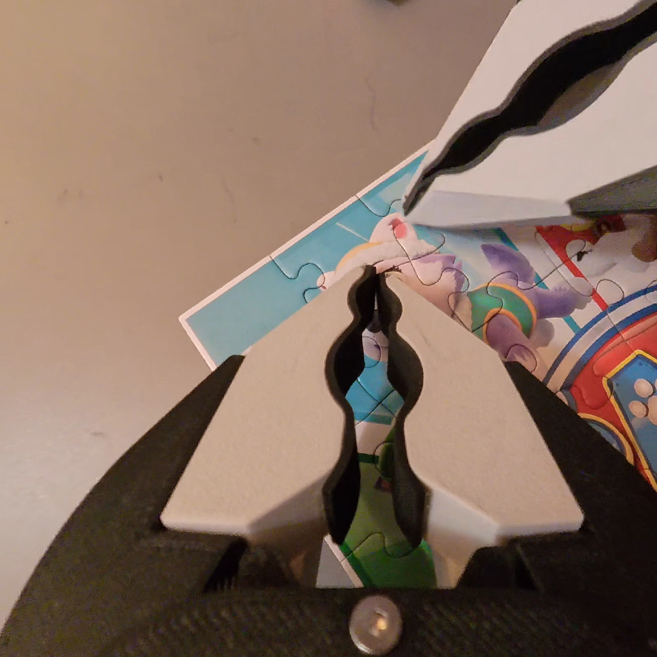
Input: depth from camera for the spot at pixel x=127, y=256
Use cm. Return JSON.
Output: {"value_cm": 17.2}
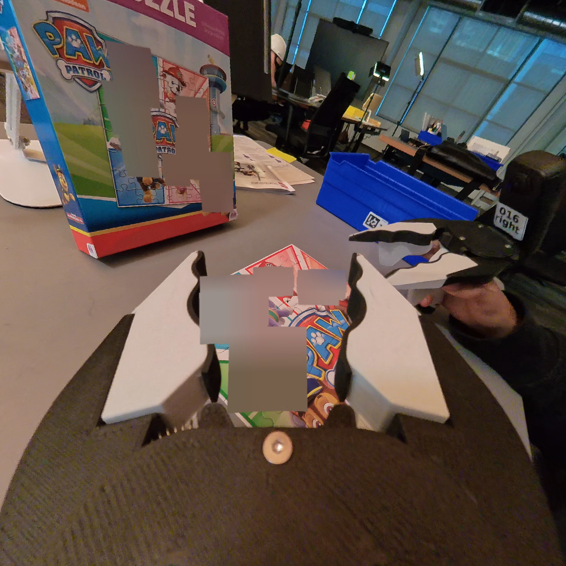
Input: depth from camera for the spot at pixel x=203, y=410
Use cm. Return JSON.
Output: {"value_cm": 6.1}
